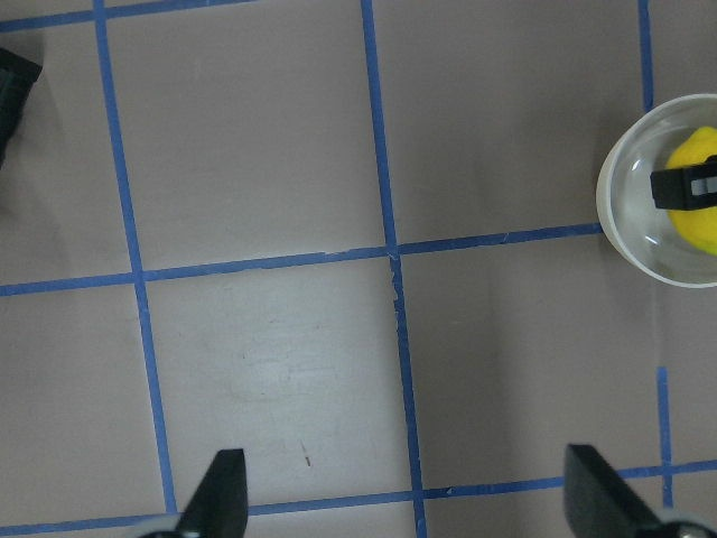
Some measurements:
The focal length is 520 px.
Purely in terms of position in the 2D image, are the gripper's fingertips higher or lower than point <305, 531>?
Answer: In the 2D image, the gripper's fingertips appear higher than point <305, 531>.
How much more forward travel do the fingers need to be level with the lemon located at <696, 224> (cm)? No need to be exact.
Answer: 28 centimetres or so.
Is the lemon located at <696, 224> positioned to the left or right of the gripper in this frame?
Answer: Right, as far as I can tell.
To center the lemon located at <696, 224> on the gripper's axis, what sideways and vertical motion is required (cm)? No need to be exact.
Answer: It's 26 centimetres right and 7 centimetres up in the gripper's frame.
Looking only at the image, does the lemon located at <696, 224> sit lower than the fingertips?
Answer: No.
